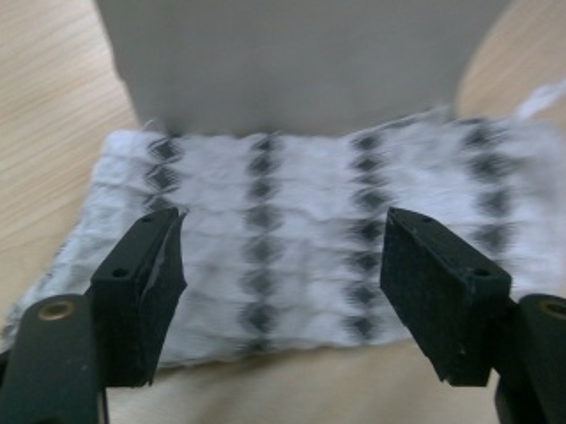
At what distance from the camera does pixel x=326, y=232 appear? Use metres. 0.115
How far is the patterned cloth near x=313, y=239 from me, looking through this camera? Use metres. 0.114
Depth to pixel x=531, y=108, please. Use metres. 0.193
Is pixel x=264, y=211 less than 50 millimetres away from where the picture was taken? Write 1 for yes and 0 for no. 0
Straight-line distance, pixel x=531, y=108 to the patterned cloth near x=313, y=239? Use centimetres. 14.6
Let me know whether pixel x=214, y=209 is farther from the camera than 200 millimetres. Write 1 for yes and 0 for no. 0
